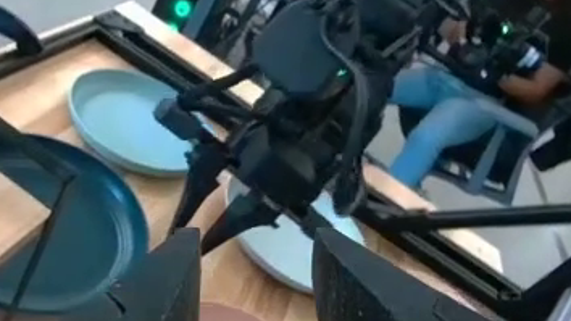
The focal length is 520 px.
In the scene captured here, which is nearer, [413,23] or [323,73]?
[323,73]

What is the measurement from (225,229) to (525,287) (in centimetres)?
54.6

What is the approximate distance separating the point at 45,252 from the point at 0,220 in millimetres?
169

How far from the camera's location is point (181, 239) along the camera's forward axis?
9.6 cm

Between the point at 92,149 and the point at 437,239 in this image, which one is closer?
the point at 92,149

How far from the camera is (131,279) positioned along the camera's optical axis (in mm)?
76

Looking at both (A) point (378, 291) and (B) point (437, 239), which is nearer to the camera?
(A) point (378, 291)

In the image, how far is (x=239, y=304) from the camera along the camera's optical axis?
0.52m

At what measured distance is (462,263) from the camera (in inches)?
32.05

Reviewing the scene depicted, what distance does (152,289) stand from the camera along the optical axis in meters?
0.07

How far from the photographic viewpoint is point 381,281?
0.08 metres

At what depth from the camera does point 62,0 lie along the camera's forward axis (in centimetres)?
254.4

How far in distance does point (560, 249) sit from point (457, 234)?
2.85 metres

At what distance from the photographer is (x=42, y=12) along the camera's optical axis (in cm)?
237.5

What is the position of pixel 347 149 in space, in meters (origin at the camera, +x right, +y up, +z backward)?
(0.042, 0.008, -0.380)

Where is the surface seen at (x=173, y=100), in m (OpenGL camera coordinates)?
(-0.089, 0.047, -0.403)

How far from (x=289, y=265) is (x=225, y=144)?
8.80 inches
